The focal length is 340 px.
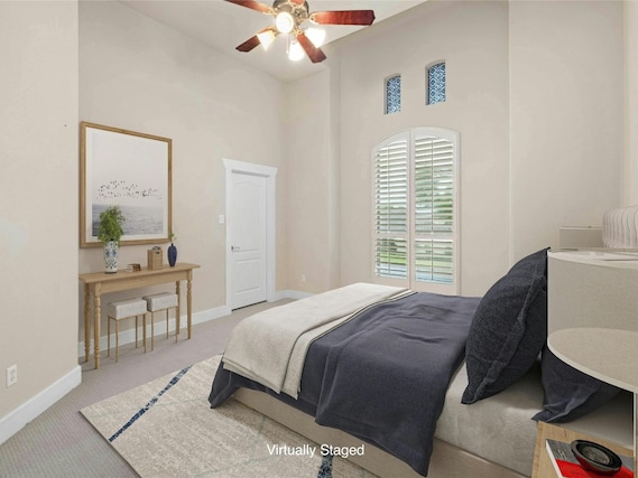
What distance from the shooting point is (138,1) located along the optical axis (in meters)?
3.39

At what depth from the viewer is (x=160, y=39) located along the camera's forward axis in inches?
148

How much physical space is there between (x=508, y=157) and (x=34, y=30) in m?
4.24

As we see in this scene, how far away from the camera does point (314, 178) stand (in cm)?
516

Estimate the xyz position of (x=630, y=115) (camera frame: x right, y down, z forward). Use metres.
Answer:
(2.35, -0.93, 2.59)

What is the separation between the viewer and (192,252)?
412 centimetres

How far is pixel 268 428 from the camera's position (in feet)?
6.51

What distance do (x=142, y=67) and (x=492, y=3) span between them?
390cm

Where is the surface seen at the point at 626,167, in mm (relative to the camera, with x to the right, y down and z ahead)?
(2471, -577, 2768)

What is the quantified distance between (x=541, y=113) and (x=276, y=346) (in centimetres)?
316

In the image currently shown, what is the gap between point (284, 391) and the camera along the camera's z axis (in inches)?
71.2

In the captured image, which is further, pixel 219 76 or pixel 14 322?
pixel 219 76

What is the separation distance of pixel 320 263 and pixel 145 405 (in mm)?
3208

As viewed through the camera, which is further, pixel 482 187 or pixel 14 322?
pixel 482 187

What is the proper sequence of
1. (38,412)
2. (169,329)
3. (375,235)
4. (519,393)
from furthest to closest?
(375,235) → (169,329) → (38,412) → (519,393)

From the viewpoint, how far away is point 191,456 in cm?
176

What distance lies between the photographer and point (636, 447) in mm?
711

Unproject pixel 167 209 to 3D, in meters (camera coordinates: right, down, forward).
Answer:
(-1.70, -0.33, 3.81)

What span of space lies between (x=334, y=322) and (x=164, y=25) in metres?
3.81

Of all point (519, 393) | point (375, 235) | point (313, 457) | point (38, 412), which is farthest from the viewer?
point (375, 235)

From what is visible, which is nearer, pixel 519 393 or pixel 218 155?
pixel 519 393

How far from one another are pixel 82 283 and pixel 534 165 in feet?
14.3

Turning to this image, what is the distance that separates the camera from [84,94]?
314 cm
